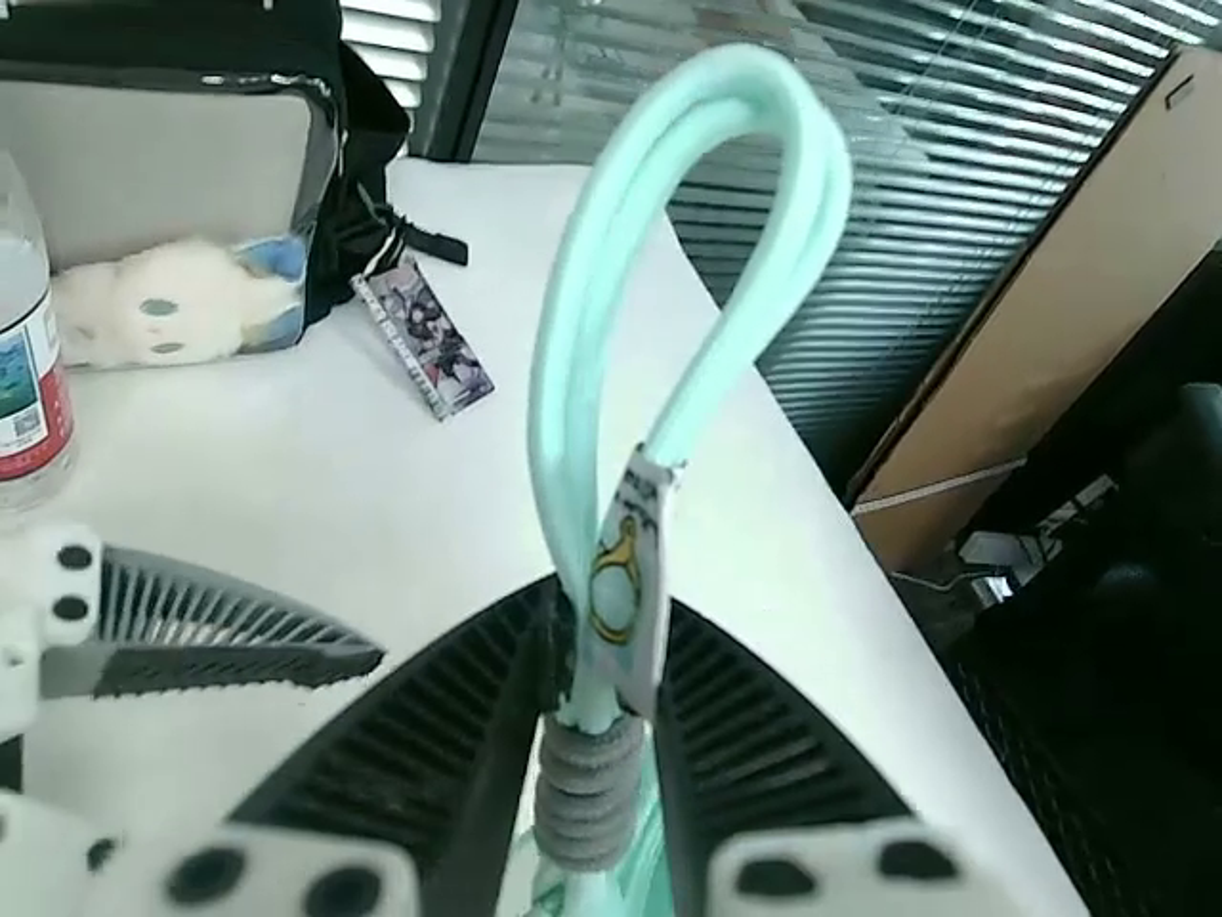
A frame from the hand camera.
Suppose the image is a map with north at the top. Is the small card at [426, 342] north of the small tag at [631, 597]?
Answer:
Yes
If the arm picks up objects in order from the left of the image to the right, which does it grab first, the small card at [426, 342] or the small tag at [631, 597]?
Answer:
The small card
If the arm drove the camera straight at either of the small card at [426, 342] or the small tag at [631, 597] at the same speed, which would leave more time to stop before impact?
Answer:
The small card
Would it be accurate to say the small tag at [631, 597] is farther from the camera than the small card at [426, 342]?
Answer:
No
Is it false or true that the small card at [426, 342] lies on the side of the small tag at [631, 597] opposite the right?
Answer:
True
